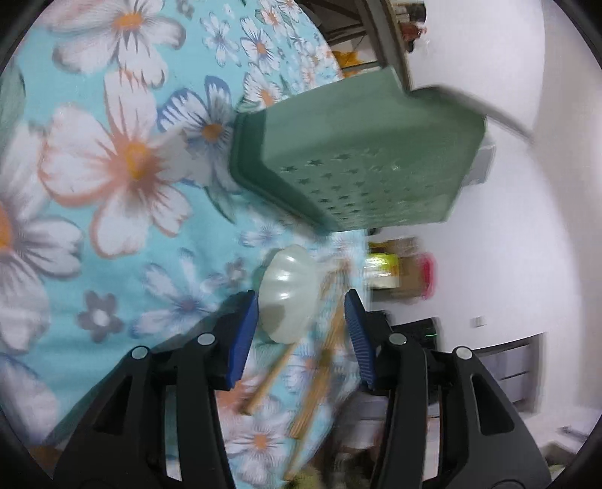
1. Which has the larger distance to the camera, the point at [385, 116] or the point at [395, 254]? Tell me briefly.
The more distant is the point at [395, 254].
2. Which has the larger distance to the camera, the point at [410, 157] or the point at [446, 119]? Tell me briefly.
The more distant is the point at [410, 157].
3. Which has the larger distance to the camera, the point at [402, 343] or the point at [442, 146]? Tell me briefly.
The more distant is the point at [442, 146].
